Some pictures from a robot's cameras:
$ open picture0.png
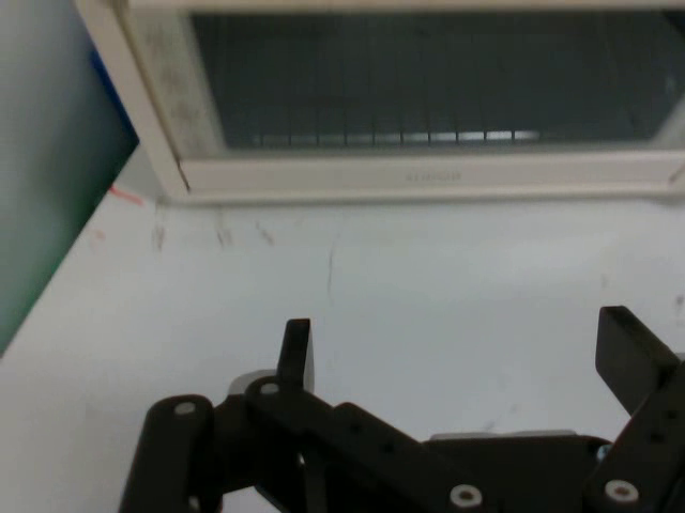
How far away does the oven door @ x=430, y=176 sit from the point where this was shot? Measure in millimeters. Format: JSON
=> {"result_mm": 554}
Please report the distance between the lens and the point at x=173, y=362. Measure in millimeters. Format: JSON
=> {"result_mm": 527}
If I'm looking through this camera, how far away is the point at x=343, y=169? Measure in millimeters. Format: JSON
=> {"result_mm": 546}
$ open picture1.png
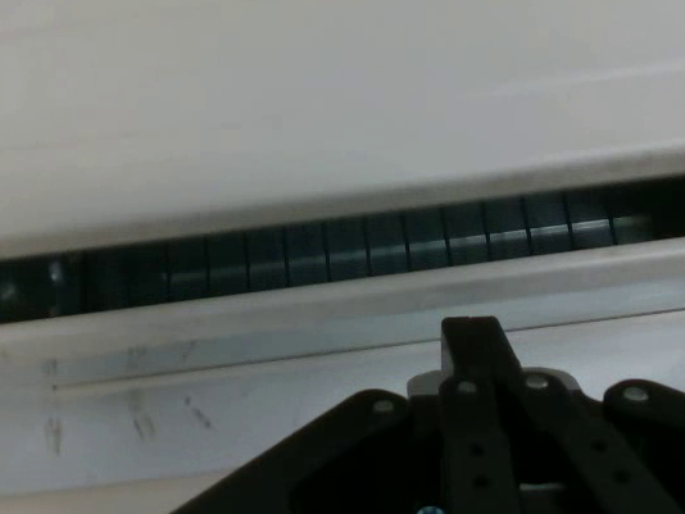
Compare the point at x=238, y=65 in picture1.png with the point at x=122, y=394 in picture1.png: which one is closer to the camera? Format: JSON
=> {"result": "point at x=238, y=65 in picture1.png"}
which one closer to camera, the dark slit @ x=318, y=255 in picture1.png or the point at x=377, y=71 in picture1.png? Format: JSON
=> {"result": "point at x=377, y=71 in picture1.png"}
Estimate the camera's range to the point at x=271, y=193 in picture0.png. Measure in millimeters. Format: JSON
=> {"result_mm": 558}
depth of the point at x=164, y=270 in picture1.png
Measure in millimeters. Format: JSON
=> {"result_mm": 489}
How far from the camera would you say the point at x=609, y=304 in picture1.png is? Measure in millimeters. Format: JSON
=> {"result_mm": 476}
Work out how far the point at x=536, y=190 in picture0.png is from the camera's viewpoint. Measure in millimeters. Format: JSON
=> {"result_mm": 568}
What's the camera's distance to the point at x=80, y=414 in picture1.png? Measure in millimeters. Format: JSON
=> {"result_mm": 504}
